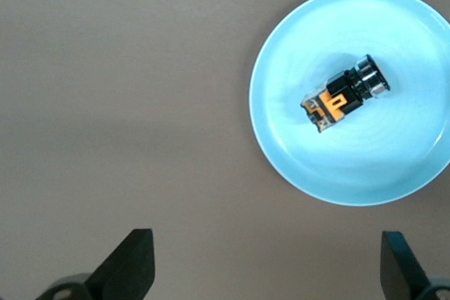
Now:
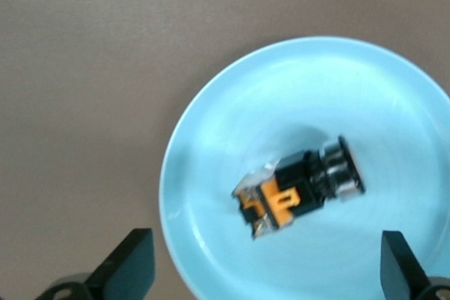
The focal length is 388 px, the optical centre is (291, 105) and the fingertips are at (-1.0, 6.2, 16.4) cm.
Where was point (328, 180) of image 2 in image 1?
[364, 85]
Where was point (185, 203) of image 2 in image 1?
[268, 122]
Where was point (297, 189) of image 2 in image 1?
[344, 94]
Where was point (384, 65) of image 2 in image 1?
[392, 0]
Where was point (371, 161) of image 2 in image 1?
[392, 70]
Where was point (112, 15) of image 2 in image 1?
out of view
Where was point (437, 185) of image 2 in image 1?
[442, 81]
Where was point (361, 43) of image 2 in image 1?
out of view
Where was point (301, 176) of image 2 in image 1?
[345, 85]
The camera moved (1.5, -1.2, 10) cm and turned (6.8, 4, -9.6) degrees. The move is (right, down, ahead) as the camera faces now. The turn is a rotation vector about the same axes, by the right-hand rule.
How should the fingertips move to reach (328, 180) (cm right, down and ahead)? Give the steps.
Same point in image 1: (364, 85)
Lens distortion: small
Without the rotation = (364, 85) rotated by (-6.8, -4, 9.6) degrees = (335, 141)
Disparity in y = 141 - 180 = -39 px
Pixels from centre = 141 - 105 = 36 px
Depth = (focal length · move down - pixels from centre · move ahead) / disparity = (388 · (-1.2) - 36 · 10) / (-39) = (-465.6 - 360) / (-39) = -825.6 / (-39) = 21.2 cm
Right of the camera = (x - centre x) · depth / focal length = (328 - 291) · 21.2 / 388 = 2.0 cm
Down from the camera = (y - centre y) · depth / focal length = (180 - 105) · 21.2 / 388 = 4.1 cm
From the fingertips = (right, down, depth) - fingertips = (2.0, 4.1, 21.2) - (-1.0, 6.2, 16.4) = (3.0, -2.1, 4.8) cm
Would closing now pinch that exact spot? no
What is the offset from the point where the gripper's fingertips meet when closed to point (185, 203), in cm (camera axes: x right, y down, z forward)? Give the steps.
Same point in image 1: (268, 122)
Lens distortion: small
Without the rotation = (268, 122) rotated by (-6.8, -4, 9.6) degrees = (234, 162)
Disparity in x = 234 - 185 = 49 px
Pixels from centre = 234 - 291 = -57 px
Depth = (focal length · move right - pixels from centre · move ahead) / disparity = (388 · 1.5 - (-57) · 10) / 49 = (582 - (-570)) / 49 = 1152 / 49 = 23.5 cm
Right of the camera = (x - centre x) · depth / focal length = (185 - 291) · 23.5 / 388 = -6.4 cm
Down from the camera = (y - centre y) · depth / focal length = (203 - 105) · 23.5 / 388 = 5.9 cm
From the fingertips = (right, down, depth) - fingertips = (-6.4, 5.9, 23.5) - (-1.0, 6.2, 16.4) = (-5.4, -0.3, 7.1) cm
Would closing now pinch that exact spot? no
